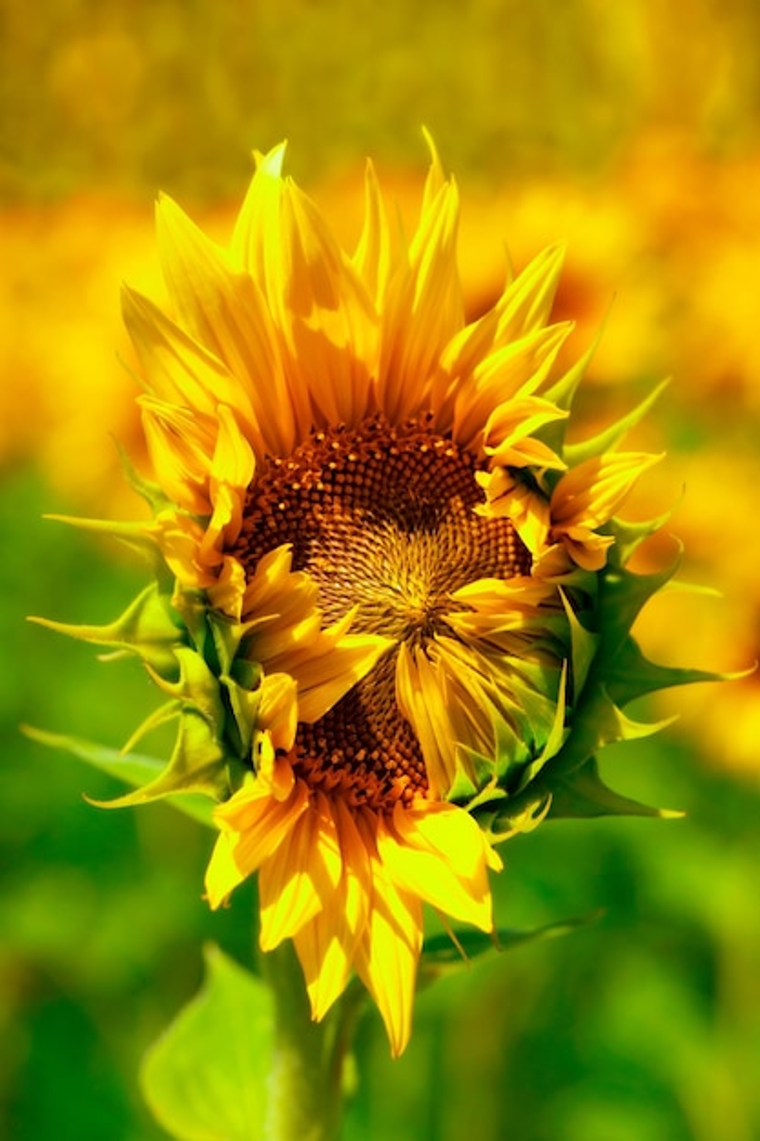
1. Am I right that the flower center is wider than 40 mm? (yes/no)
Yes.
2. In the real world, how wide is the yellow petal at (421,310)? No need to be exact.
15 mm.
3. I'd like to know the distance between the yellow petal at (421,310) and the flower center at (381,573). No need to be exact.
52 mm.
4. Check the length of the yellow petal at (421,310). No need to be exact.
47 mm.
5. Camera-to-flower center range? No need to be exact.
431 mm.
